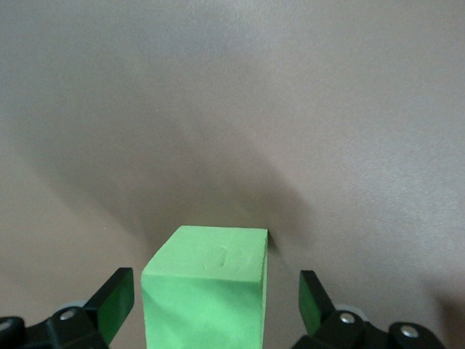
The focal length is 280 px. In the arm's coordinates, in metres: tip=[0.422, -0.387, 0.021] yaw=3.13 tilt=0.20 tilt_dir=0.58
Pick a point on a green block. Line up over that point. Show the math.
Green block: at (210, 262)
Going straight down, the gripper lands at: (217, 284)
Offset right in the picture ~ 0.002 m
Offset up in the picture ~ 0.025 m
Picture right, in the arm's axes = (cos(yaw), sin(yaw)) = (cos(3.13), sin(3.13)) = (-1.000, 0.012)
Picture up, in the arm's axes = (-sin(yaw), cos(yaw)) = (-0.012, -1.000)
Move = offset right * picture right + offset up * picture up = 0.002 * (-1.000, 0.012) + 0.025 * (-0.012, -1.000) = (-0.002, -0.025) m
New position = tip + move = (0.422, -0.387) + (-0.002, -0.025) = (0.420, -0.412) m
Distance to move = sqrt((-0.002)**2 + (-0.025)**2) = 0.025 m
Already lined up (within 0.02 m)? 0.025 >= 0.02, so no
